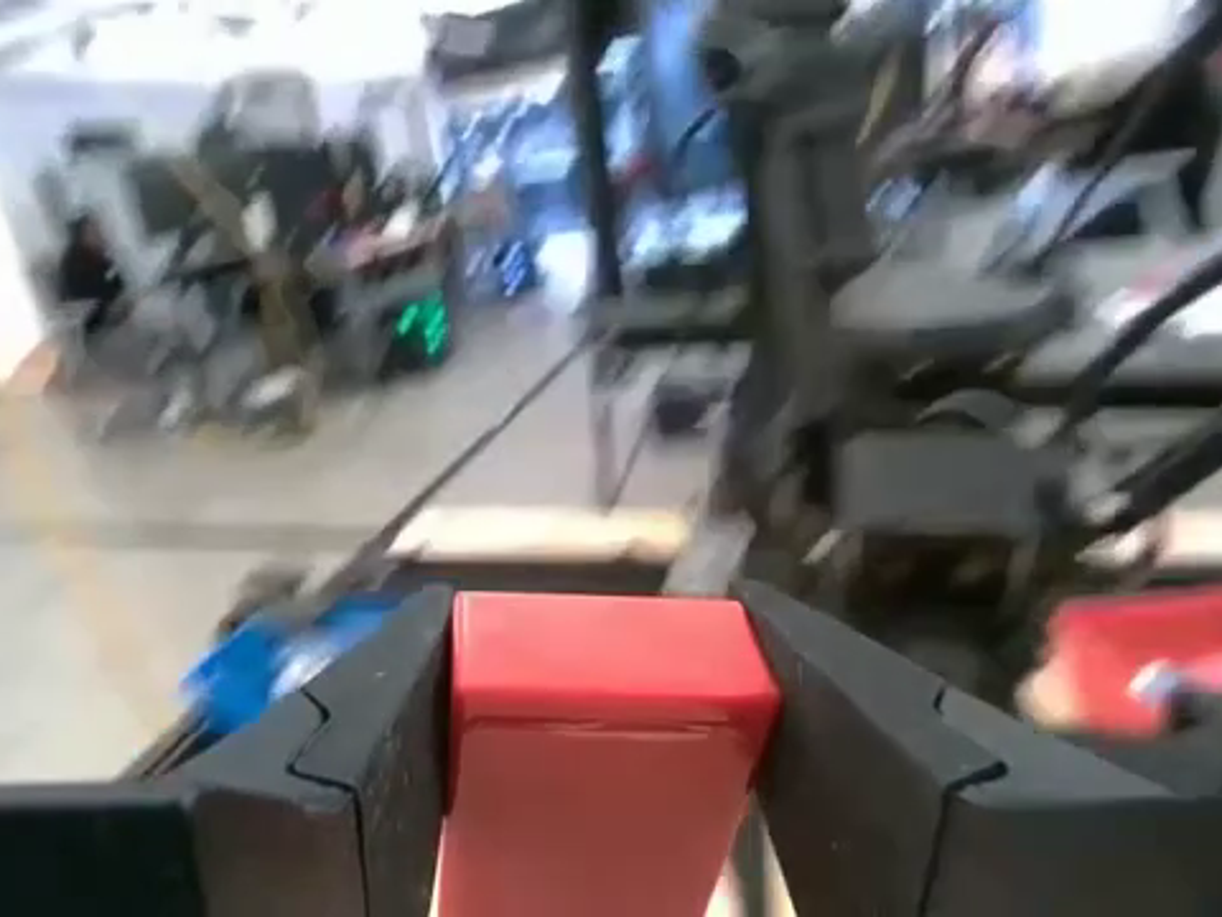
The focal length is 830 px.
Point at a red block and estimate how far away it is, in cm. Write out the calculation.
Position in the image: (614, 691)
Opposite edges: (455, 754), (755, 762)
Apparent span = √((755 − 455)² + (762 − 754)²) = 300 px
True span ≈ 3.4 cm
Distance from the camera = focal length × true span ÷ apparent span = 830 × 3.4 ÷ 300 = 9.4 cm
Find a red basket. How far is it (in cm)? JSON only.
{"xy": [1174, 625], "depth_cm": 44.5}
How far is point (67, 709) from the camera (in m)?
2.202
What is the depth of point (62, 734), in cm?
210.3
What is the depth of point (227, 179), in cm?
437.4
